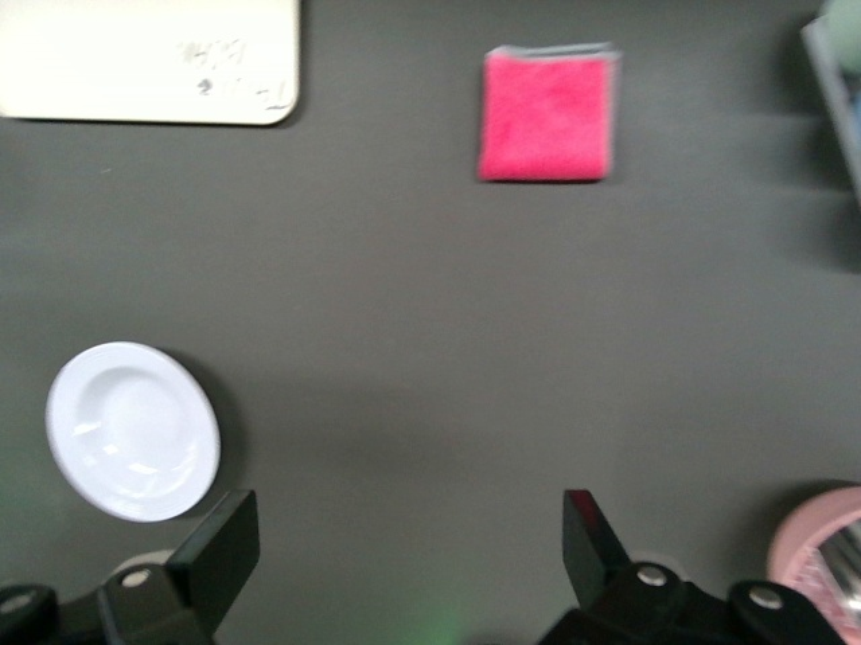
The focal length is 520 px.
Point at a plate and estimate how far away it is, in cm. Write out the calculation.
Pixel: (129, 419)
Edge pixels: (66, 365), (200, 499)
Apparent span = √((200 - 66)² + (499 - 365)²) = 190 px
Actual span ≈ 22.5 cm
Distance = focal length · actual span / apparent span = 520 · 22.5 / 190 = 61.6 cm
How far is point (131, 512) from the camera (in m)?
0.629
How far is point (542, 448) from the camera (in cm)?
55.9
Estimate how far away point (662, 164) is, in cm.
49.3
